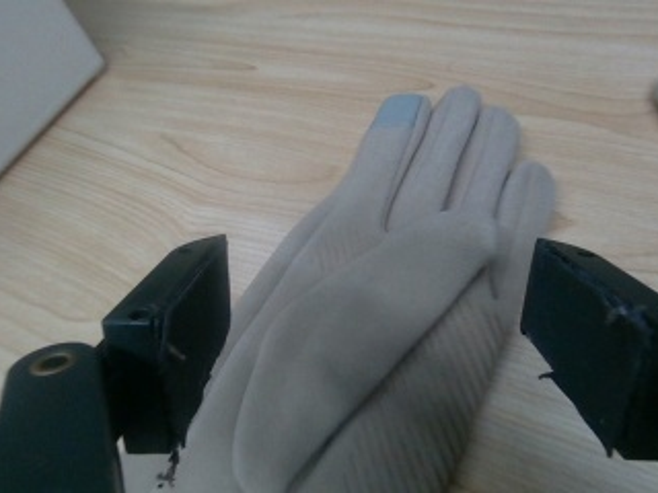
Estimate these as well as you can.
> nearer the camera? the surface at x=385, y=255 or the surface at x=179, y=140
surface at x=385, y=255
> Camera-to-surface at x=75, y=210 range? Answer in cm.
20.8
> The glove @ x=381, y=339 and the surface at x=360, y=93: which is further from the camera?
surface at x=360, y=93
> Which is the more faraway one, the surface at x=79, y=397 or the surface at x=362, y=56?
surface at x=362, y=56
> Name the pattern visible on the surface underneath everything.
Wood grain
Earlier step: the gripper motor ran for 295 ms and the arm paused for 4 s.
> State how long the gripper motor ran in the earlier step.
The gripper motor ran for 295 ms.
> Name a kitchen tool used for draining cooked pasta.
A colander
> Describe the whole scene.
A grey glove with a blue patch on one fingertip lies on a light wooden surface. Dark gripper jaws reach in from the left and right, and part of a pale, flat-sided object shows in the upper left corner.
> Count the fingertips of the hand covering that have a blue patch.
One
